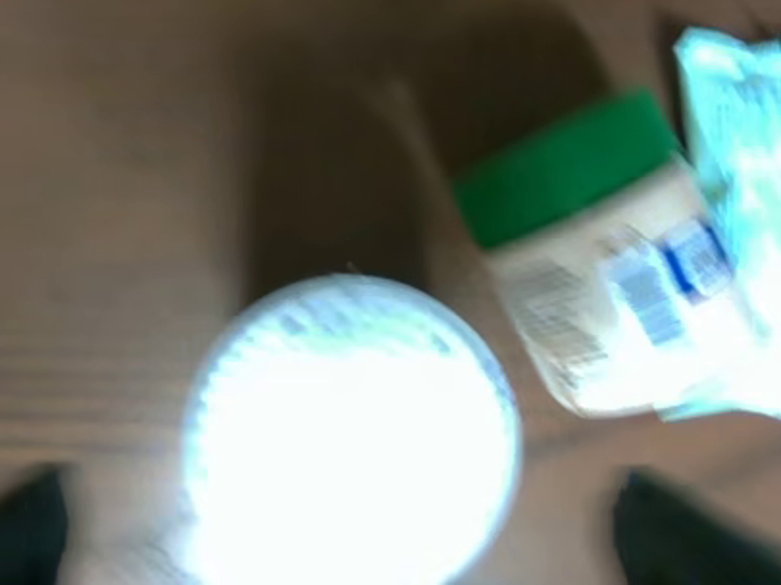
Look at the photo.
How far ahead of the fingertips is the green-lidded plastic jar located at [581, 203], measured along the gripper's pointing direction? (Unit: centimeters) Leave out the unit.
8.6
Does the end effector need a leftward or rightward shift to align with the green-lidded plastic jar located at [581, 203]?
right
